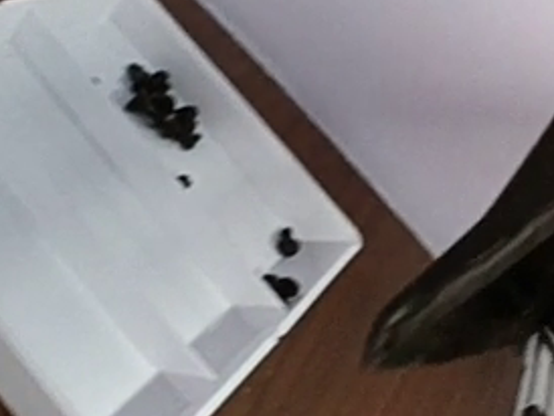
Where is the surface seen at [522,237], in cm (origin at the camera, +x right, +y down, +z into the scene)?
(4.9, 0.5, 12.9)

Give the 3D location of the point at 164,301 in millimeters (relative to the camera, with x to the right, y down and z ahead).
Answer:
(-65, 55, 391)

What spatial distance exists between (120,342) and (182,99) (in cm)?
21.7

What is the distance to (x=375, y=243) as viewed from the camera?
1.927 ft

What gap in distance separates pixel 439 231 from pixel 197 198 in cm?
29.9

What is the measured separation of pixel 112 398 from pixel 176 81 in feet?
0.851

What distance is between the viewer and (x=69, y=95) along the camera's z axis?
42.3 centimetres

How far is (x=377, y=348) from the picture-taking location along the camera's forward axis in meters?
0.123

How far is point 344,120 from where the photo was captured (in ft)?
2.236

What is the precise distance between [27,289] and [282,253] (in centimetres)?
19.9

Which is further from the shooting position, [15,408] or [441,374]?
[441,374]

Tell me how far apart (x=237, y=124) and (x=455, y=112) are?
0.245m

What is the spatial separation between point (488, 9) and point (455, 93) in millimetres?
88

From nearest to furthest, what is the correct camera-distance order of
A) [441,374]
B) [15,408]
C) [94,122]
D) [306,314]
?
[15,408]
[94,122]
[306,314]
[441,374]

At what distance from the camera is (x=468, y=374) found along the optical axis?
57.1 centimetres

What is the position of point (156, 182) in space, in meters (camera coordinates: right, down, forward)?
(-0.074, -0.016, 0.417)

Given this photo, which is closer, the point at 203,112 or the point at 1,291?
the point at 1,291

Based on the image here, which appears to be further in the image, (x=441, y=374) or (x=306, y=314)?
(x=441, y=374)

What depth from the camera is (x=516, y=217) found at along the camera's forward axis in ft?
0.431

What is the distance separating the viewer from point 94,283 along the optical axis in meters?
0.363

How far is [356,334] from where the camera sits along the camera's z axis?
50.1 centimetres

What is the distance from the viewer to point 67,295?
13.81 inches

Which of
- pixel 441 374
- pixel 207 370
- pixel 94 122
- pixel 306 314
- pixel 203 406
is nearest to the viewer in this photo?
pixel 203 406
